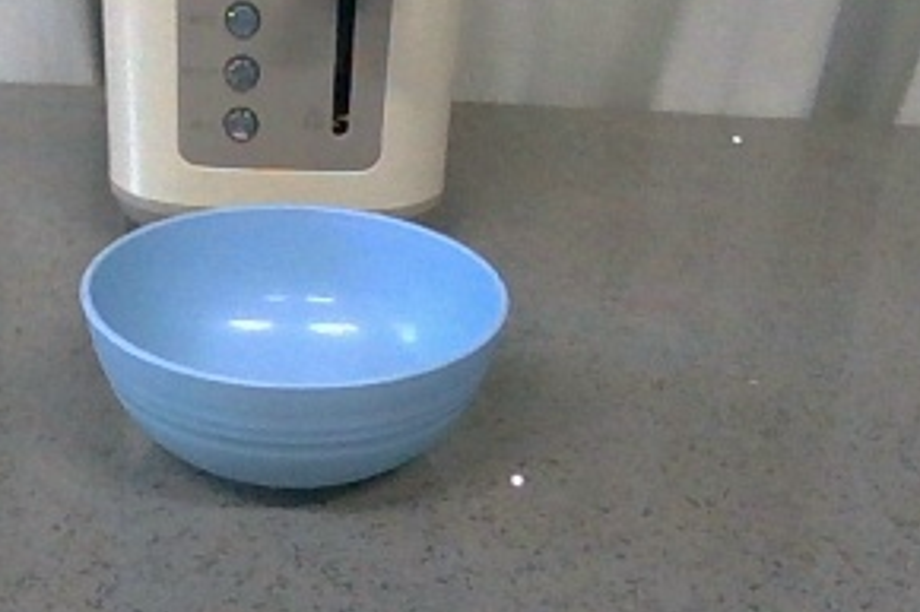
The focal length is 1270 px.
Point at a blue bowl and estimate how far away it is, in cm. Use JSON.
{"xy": [290, 337], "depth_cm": 46.8}
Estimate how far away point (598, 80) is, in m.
0.777
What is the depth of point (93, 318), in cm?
38.0
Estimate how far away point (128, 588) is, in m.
0.364
